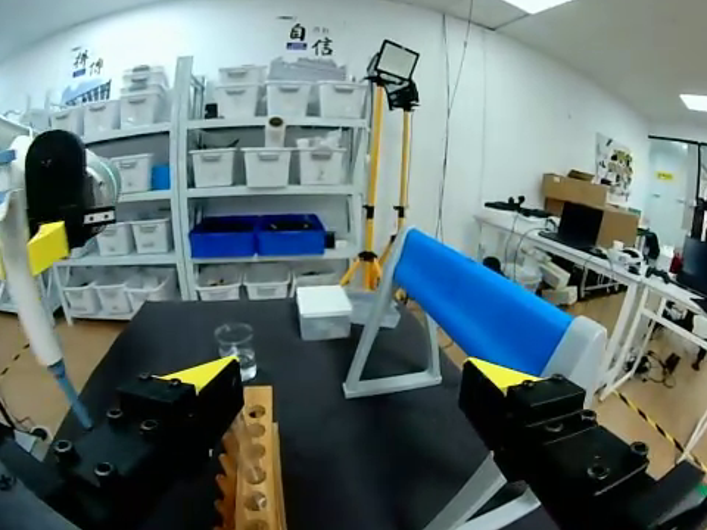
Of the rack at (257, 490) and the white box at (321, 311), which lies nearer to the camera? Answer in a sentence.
Measured from the camera, the closer of the rack at (257, 490) and the white box at (321, 311) is the rack.
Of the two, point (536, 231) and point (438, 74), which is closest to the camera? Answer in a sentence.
Checking point (536, 231) against point (438, 74), the one with less depth is point (536, 231).
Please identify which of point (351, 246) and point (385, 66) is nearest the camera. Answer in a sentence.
When point (351, 246) and point (385, 66) are compared by distance to the camera, the closer is point (385, 66).
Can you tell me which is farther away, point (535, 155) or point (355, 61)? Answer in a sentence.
Given point (535, 155) and point (355, 61), the farther one from the lens is point (535, 155).
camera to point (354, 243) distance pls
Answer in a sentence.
The distance between the lens and point (354, 243) is 232 cm.
